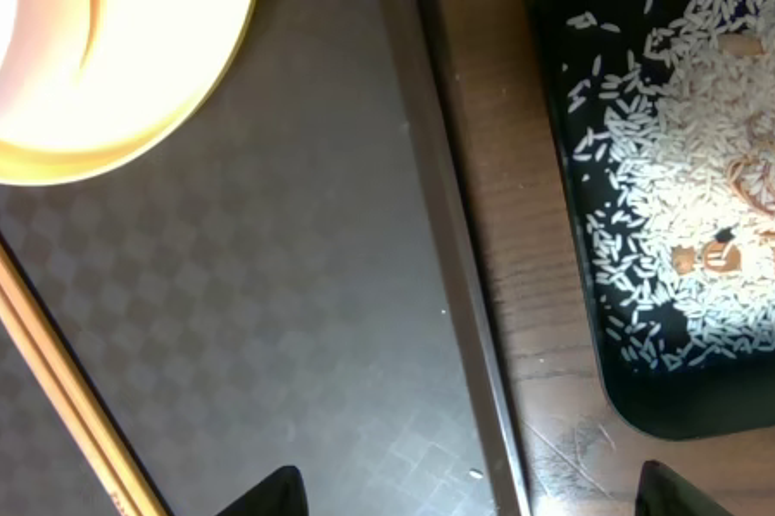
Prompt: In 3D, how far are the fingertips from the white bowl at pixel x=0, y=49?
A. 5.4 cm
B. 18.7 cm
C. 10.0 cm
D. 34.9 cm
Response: B

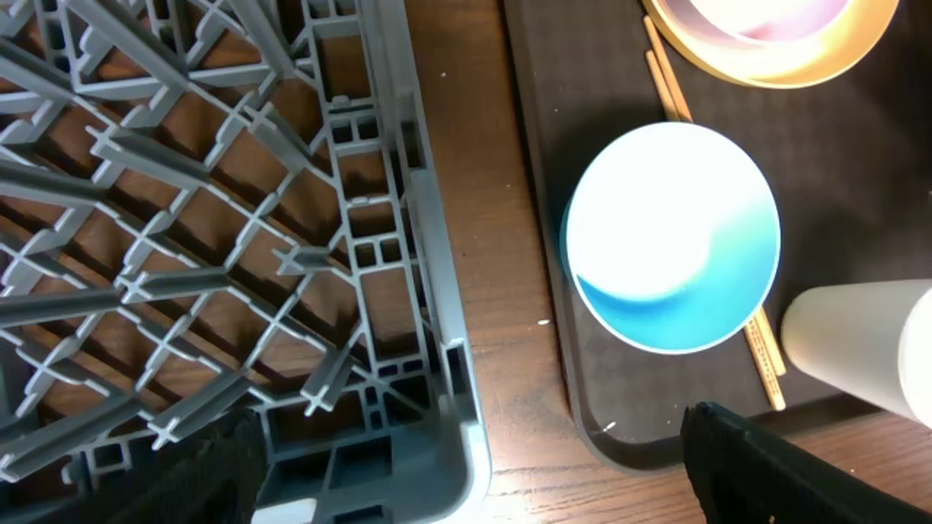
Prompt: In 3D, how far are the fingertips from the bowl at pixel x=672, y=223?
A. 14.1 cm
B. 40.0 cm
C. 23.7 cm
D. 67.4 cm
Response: C

